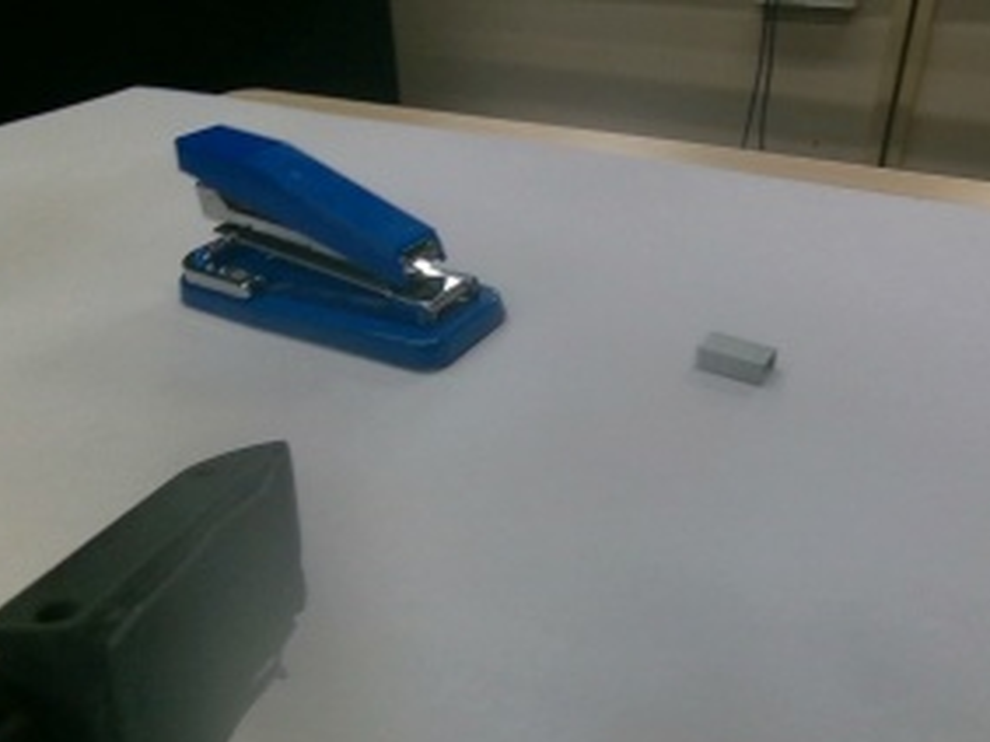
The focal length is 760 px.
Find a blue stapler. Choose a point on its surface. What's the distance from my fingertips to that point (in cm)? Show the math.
Where the fingertips would meet: pixel (643, 463), depth ~ 11.2 cm
Blue stapler: pixel (323, 271), depth ~ 27.6 cm
Forward = object depth - fingertip depth = 27.6 - 11.2 = 16.4 cm
Right of the fingertips ~ -10.3 cm
Down from the fingertips ~ -6.0 cm
Distance = sqrt(forward**2 + right**2 + down**2) = sqrt(16.4**2 + (-10.3)**2 + (-6.0)**2) = 20.3 cm
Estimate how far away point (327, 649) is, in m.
0.172
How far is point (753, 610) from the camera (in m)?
0.175
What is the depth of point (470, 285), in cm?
27.5
